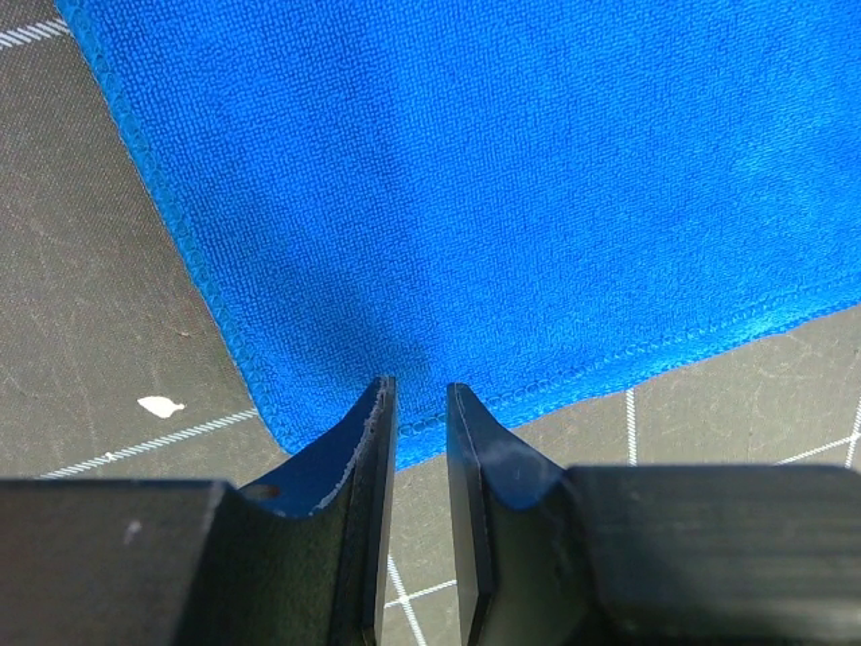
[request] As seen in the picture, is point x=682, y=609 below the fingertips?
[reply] Yes
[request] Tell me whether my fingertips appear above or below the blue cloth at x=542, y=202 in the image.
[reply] Below
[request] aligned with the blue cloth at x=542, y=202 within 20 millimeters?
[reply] No
